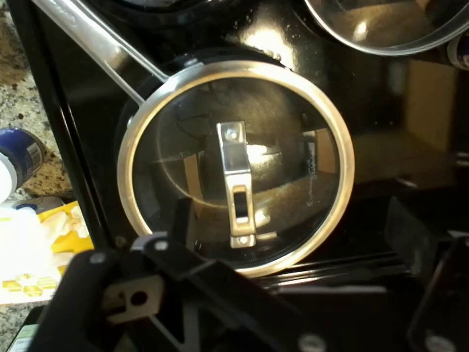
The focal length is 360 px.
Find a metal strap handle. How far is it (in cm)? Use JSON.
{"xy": [74, 17], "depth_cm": 23.7}
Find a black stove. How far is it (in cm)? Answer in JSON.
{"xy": [441, 121], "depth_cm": 40.9}
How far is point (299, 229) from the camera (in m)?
0.32
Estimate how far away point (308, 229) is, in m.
0.31
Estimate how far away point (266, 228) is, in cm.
34.2
